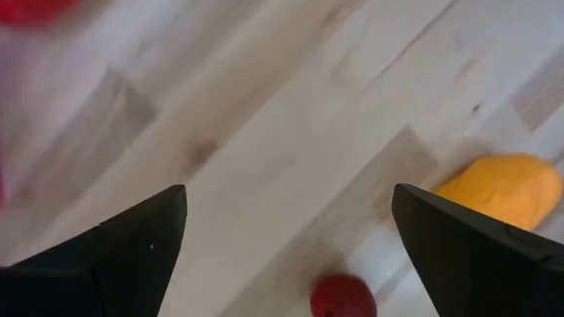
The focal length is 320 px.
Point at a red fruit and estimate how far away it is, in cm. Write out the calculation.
Position in the image: (344, 297)
Endpoints: (311, 295), (372, 295)
Span in pixels = 372 - 311 = 61 px
True span ≈ 4.6 cm
Distance from the camera = focal length × true span / span in pixels = 320 × 4.6 / 61 = 24.1 cm
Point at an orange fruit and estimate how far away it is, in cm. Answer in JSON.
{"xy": [501, 189], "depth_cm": 22.0}
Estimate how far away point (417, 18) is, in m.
0.225
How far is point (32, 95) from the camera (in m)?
0.189
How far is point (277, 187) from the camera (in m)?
0.233
